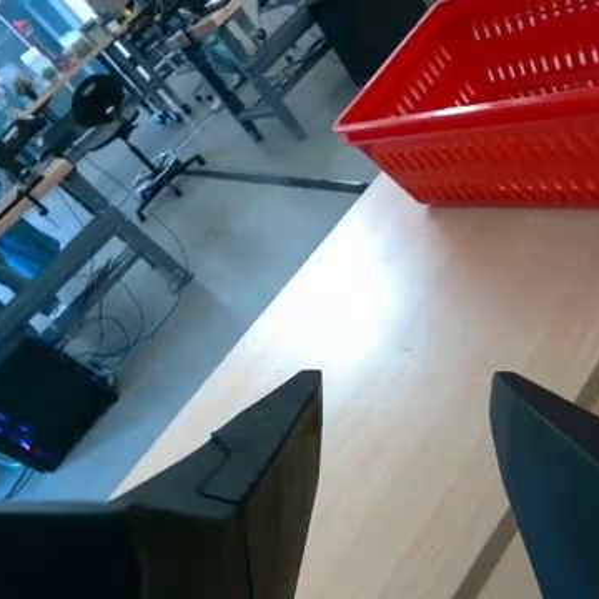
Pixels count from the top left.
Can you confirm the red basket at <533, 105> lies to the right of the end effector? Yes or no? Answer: Yes
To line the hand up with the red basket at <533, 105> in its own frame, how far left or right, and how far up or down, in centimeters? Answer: 4.9 right and 5.6 up
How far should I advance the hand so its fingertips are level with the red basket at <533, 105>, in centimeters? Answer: 11.1
